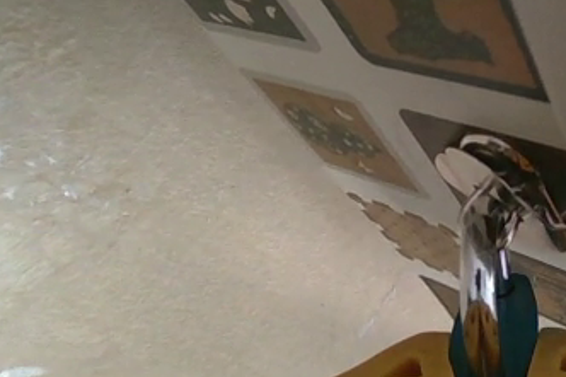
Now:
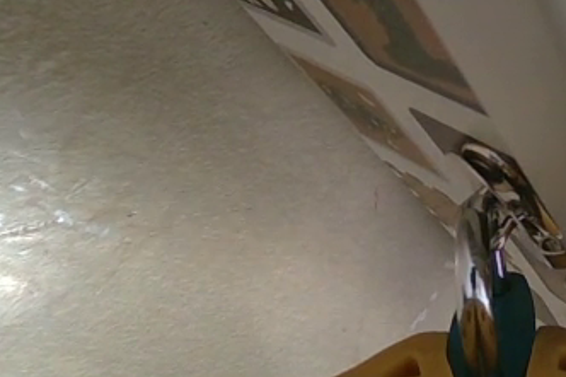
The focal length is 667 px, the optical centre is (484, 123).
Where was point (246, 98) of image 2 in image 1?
[230, 83]
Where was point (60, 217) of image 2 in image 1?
[66, 191]
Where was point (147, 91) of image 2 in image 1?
[143, 76]
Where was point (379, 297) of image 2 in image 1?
[352, 274]
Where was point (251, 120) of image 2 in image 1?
[234, 104]
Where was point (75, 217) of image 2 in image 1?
[79, 191]
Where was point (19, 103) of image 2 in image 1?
[32, 86]
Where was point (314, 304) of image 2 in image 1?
[293, 279]
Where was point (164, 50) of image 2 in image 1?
[158, 39]
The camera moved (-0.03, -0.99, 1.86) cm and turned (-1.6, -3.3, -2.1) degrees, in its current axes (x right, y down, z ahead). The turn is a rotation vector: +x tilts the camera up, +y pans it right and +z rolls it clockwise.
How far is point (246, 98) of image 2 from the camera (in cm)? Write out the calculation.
In image 1: (230, 83)
Lens distortion: small
With the camera's turn undone = (230, 83) rotated by (1.6, 3.3, 2.1) degrees = (275, 57)
Disparity in y = 57 - 98 = -41 px
Pixels from centre = 57 - 123 = -66 px
Depth = (focal length * move down - pixels from centre * move ahead) / disparity = (667 * (-0.99) - (-66) * 1.86) / (-41) = (-660.33 - (-122.76)) / (-41) = -537.57 / (-41) = 13.1 cm
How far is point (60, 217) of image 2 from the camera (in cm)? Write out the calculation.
In image 1: (66, 191)
Lens distortion: small
With the camera's turn undone = (66, 191) rotated by (1.6, 3.3, 2.1) degrees = (117, 156)
Disparity in y = 156 - 217 = -61 px
Pixels from centre = 156 - 123 = 33 px
Depth = (focal length * move down - pixels from centre * move ahead) / disparity = (667 * (-0.99) - 33 * 1.86) / (-61) = (-660.33 - 61.38) / (-61) = -721.71 / (-61) = 11.8 cm
